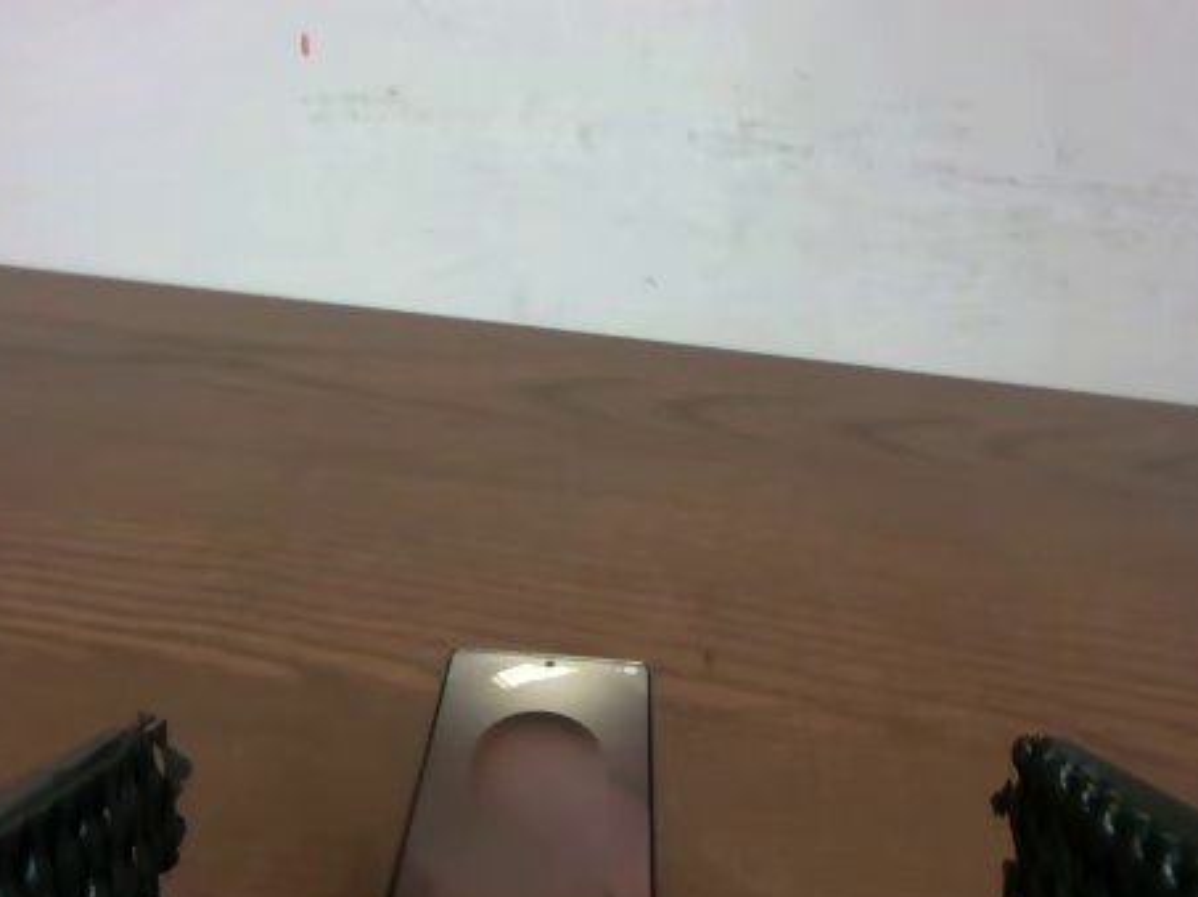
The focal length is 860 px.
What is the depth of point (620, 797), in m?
0.277
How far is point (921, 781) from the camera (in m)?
0.308
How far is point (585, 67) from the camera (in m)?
0.521
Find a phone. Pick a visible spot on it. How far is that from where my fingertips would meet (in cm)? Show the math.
Where the fingertips would meet: at (601, 781), depth ≈ 9.5 cm
Phone: at (524, 874), depth ≈ 25.9 cm
Forward = object depth - fingertip depth = 25.9 - 9.5 = 16.4 cm
Right of the fingertips ≈ -2.5 cm
Down from the fingertips ≈ 8.6 cm
Distance = √(forward² + right² + down²) = √(16.4² + (-2.5)² + 8.6²) = 18.7 cm
